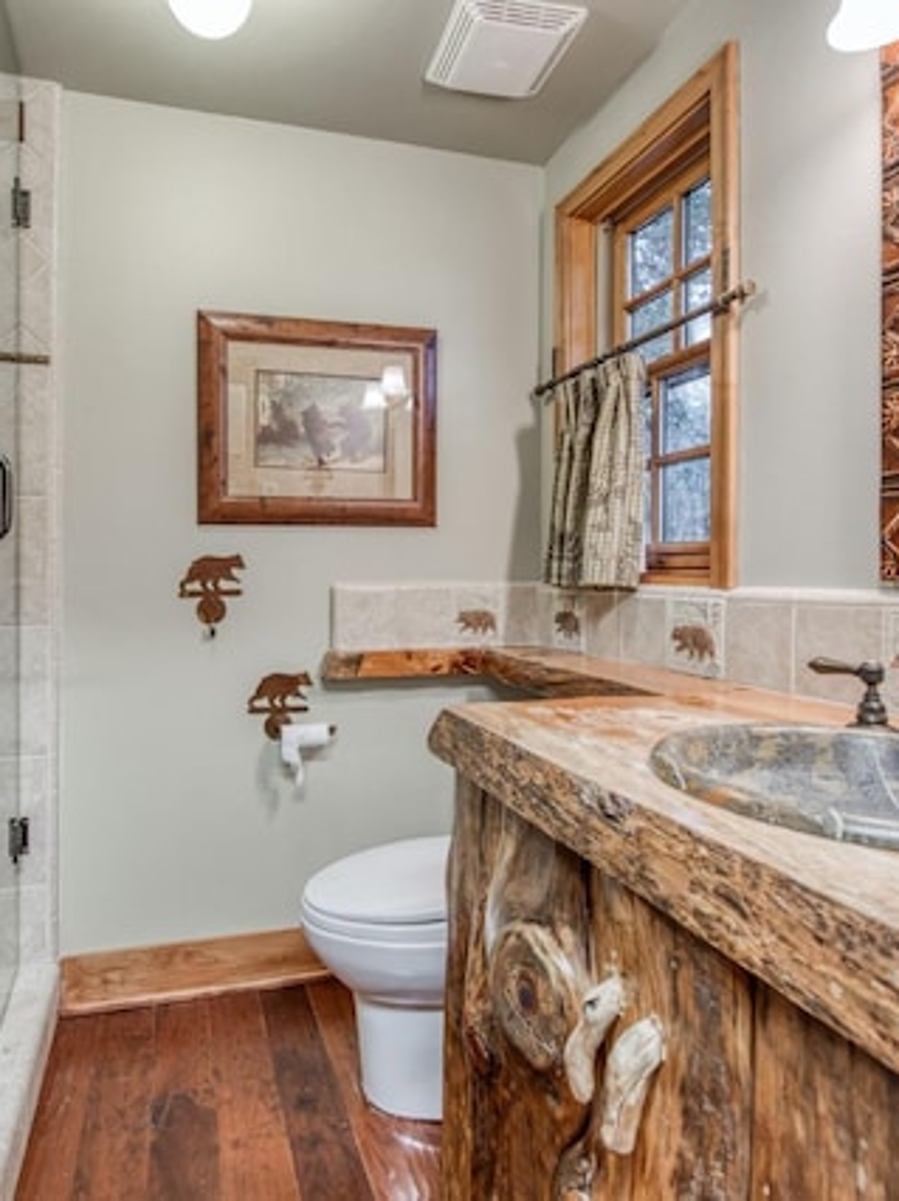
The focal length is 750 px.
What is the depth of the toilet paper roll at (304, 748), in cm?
206.1
